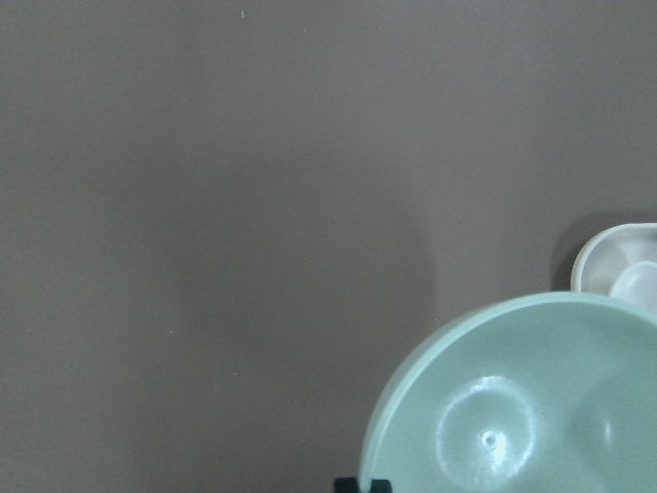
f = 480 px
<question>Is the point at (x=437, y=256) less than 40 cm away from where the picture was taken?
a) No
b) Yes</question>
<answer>b) Yes</answer>
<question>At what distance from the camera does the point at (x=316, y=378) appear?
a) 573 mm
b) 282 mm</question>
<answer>b) 282 mm</answer>
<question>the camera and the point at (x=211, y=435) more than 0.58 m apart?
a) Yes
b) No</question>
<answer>b) No</answer>
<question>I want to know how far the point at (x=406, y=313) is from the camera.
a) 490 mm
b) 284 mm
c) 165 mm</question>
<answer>b) 284 mm</answer>
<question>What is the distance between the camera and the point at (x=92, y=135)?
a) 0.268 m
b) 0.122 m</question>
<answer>a) 0.268 m</answer>
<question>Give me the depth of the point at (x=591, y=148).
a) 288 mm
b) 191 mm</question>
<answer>a) 288 mm</answer>
